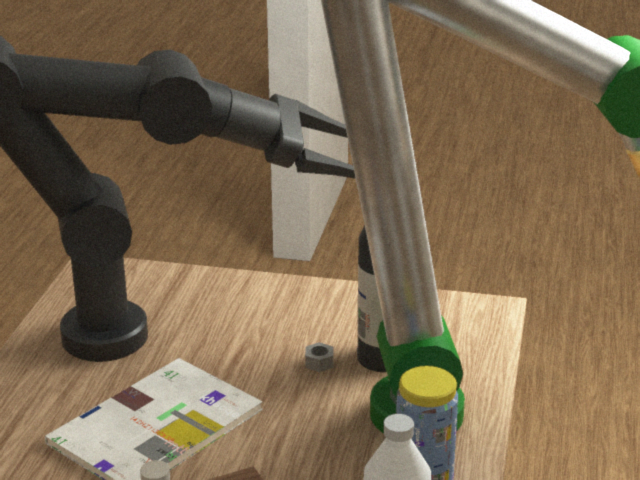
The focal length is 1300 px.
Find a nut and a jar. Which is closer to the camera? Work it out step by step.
Nut: at (319, 357), depth ≈ 176.0 cm
Jar: at (431, 416), depth ≈ 146.4 cm
Comparison: 146.4 < 176.0
Closer to the camera: jar
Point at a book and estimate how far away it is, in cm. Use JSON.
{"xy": [154, 422], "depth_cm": 164.5}
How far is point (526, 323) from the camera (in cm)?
319.9
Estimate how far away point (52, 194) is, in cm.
168.2
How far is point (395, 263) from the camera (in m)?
1.52
